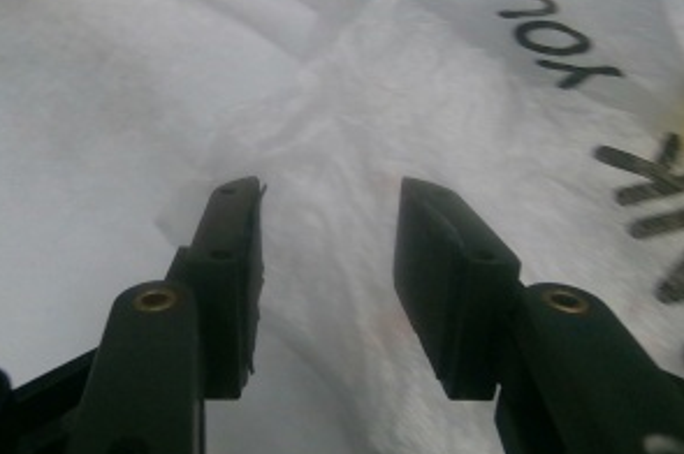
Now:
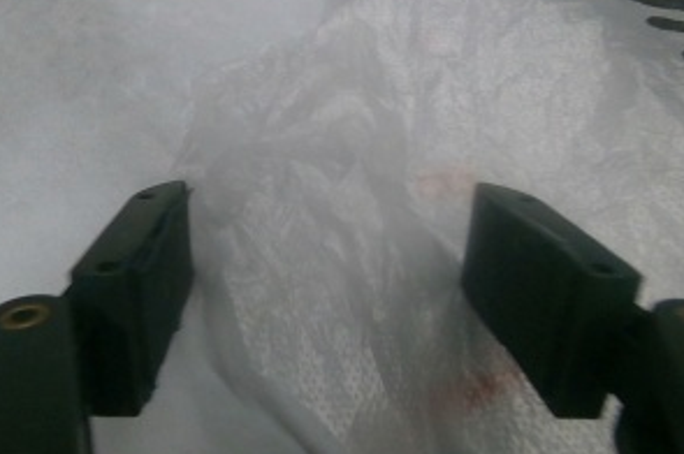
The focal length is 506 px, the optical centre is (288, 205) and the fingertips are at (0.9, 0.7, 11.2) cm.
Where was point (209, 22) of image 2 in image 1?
[219, 76]
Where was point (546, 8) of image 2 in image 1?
[464, 52]
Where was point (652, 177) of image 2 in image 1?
[533, 174]
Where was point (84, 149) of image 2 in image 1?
[131, 167]
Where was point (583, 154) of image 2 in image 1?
[488, 156]
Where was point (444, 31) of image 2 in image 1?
[392, 71]
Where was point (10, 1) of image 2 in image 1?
[68, 64]
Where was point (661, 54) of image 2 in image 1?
[542, 84]
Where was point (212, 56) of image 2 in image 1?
[222, 101]
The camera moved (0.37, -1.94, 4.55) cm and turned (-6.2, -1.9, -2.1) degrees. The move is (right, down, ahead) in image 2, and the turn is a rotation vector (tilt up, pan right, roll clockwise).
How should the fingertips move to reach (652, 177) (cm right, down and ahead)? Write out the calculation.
Same point in image 1: (533, 174)
Lens distortion: small
Corrected for the turn = (533, 174) rotated by (6.2, 1.9, 2.1) degrees = (559, 127)
Parallax in x = 559 - 652 = -93 px
Pixels from centre = 559 - 288 = 271 px
Depth = (focal length * move right - pixels from centre * move ahead) / parallax = (506 * 0.37 - 271 * 4.55) / (-93) = (187.22 - 1233.05) / (-93) = -1045.83 / (-93) = 11.2 cm
Right of the camera = (x - centre x) * depth / focal length = (652 - 288) * 11.2 / 506 = 8.1 cm
Down from the camera = (y - centre y) * depth / focal length = (177 - 205) * 11.2 / 506 = -0.6 cm
From the fingertips = (right, down, depth) - fingertips = (8.1, -0.6, 11.2) - (0.9, 0.7, 11.2) = (7.2, -1.3, 0.0) cm
Between the fingers? no
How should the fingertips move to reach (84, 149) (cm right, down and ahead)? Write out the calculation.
Same point in image 1: (131, 167)
Lens distortion: small
Corrected for the turn = (131, 167) rotated by (6.2, 1.9, 2.1) degrees = (150, 106)
Parallax in x = 150 - 84 = 66 px
Pixels from centre = 150 - 288 = -138 px
Depth = (focal length * move right - pixels from centre * move ahead) / parallax = (506 * 0.37 - (-138) * 4.55) / 66 = (187.22 - (-627.9)) / 66 = 815.12 / 66 = 12.4 cm
Right of the camera = (x - centre x) * depth / focal length = (84 - 288) * 12.4 / 506 = -5.0 cm
Down from the camera = (y - centre y) * depth / focal length = (149 - 205) * 12.4 / 506 = -1.4 cm
From the fingertips = (right, down, depth) - fingertips = (-5.0, -1.4, 12.4) - (0.9, 0.7, 11.2) = (-5.9, -2.1, 1.2) cm
Between the fingers? no
